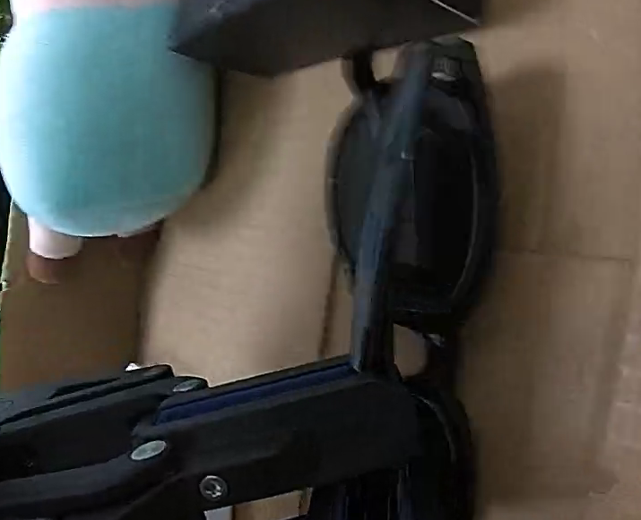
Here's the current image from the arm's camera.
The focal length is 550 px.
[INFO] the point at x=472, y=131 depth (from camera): 11.7 cm
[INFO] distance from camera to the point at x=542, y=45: 11.5 cm
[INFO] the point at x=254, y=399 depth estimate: 10.4 cm
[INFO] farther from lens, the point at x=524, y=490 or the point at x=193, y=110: the point at x=193, y=110
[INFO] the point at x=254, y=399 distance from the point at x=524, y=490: 6.2 cm
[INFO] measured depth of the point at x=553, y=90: 11.3 cm
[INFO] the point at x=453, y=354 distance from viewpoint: 12.7 cm
